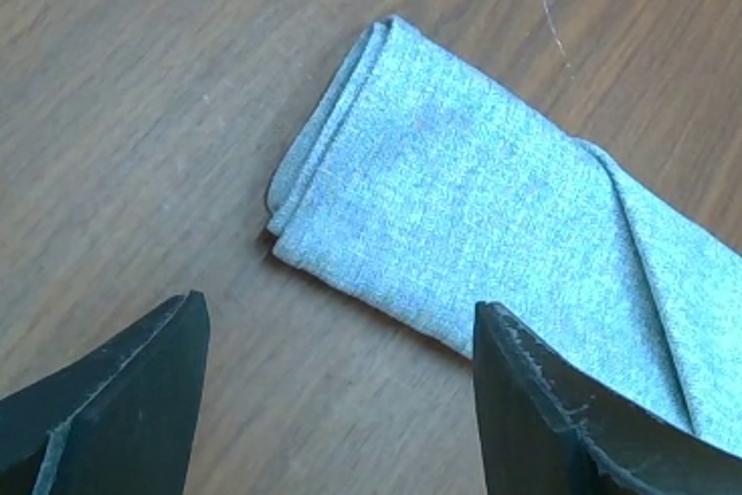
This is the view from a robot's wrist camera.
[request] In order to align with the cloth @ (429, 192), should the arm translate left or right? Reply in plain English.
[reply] The answer is right.
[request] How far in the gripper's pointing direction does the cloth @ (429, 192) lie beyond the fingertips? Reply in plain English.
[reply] Roughly 87 mm.
